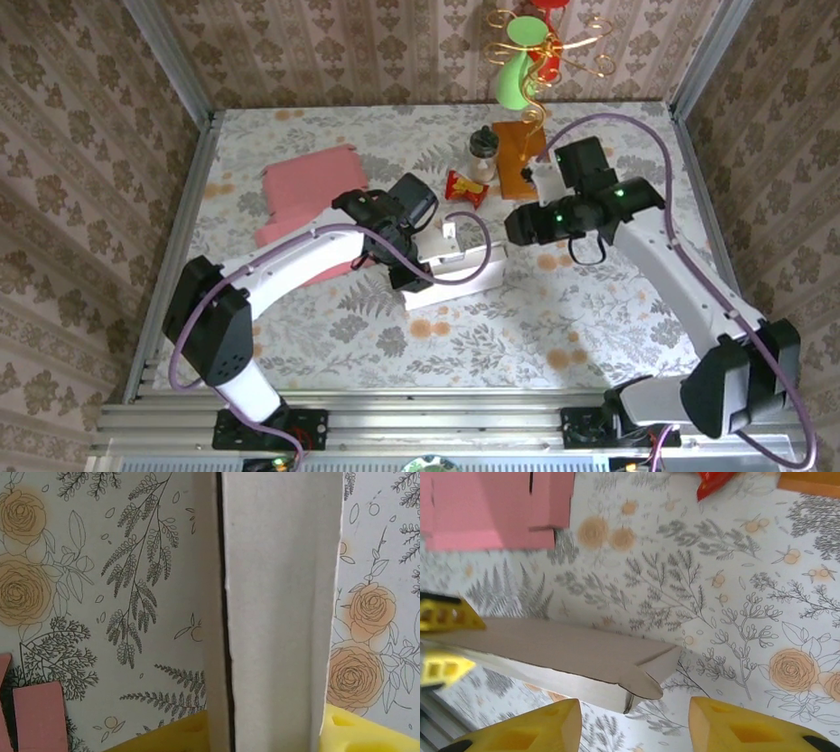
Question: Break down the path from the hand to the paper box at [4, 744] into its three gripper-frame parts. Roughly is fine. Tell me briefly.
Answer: 0.14 m left, 0.08 m down and 0.06 m forward in the hand's frame.

